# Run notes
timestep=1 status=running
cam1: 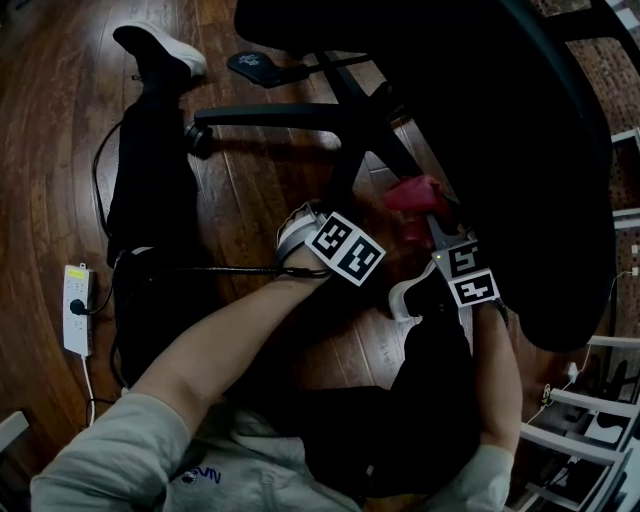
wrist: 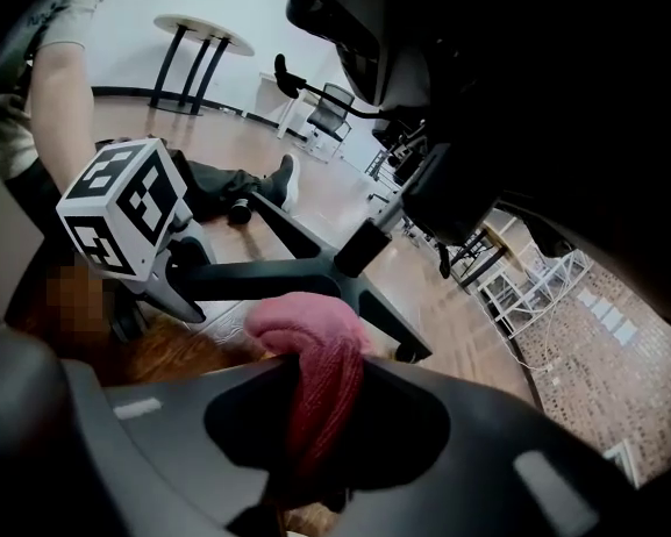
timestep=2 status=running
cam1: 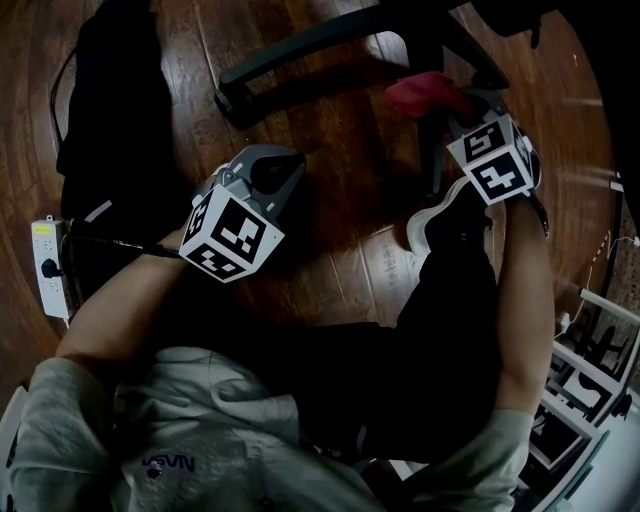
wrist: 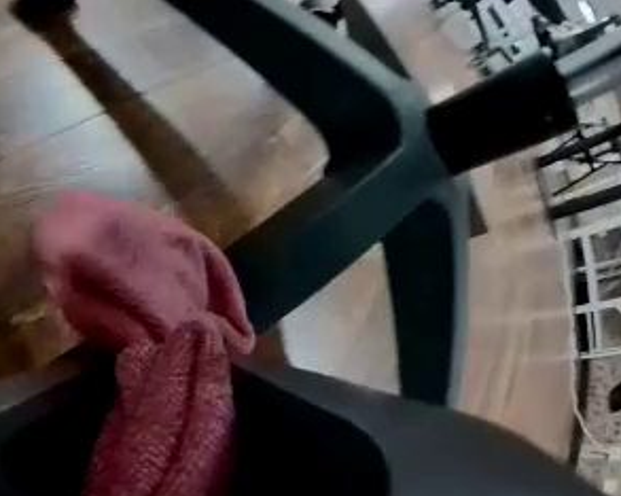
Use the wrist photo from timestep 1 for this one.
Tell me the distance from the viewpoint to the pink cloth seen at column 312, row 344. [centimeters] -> 9.2
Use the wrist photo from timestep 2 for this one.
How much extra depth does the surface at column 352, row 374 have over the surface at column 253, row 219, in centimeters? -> 7.0
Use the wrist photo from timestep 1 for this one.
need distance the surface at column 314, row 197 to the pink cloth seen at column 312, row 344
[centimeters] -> 103.0
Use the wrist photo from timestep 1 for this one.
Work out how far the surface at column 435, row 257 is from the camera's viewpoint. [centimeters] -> 219.6
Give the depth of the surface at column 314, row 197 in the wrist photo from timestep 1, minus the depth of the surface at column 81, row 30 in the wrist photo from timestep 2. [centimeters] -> 80.1
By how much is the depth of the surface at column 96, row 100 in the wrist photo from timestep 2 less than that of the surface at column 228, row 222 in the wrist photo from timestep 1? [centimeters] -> 22.8
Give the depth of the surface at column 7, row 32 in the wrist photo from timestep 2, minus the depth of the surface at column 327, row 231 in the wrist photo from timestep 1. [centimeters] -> -61.4
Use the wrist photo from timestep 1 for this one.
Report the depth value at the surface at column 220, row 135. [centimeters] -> 96.0
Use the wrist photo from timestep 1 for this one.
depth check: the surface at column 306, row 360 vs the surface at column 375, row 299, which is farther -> surface at column 375, row 299
